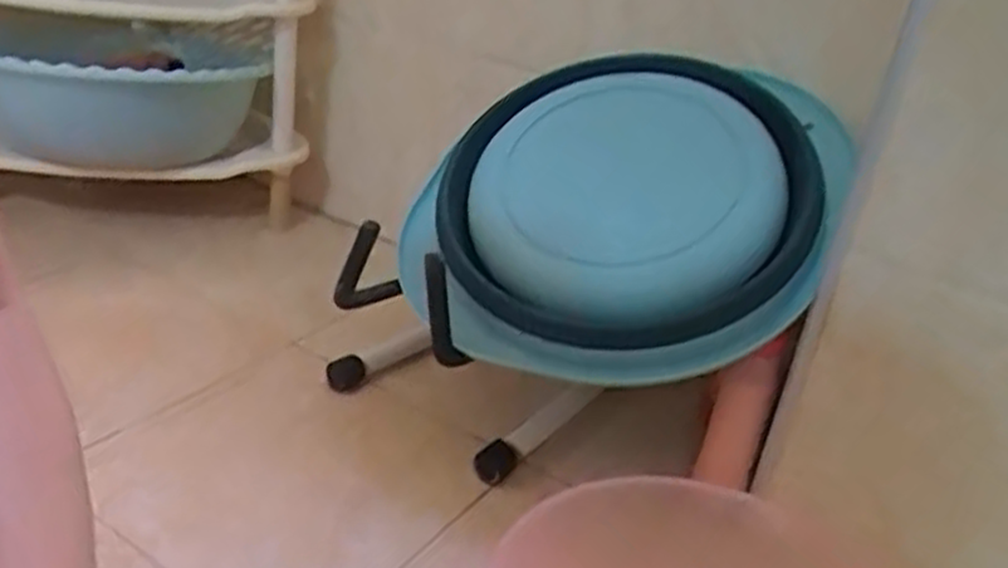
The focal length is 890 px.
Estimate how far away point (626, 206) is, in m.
0.740
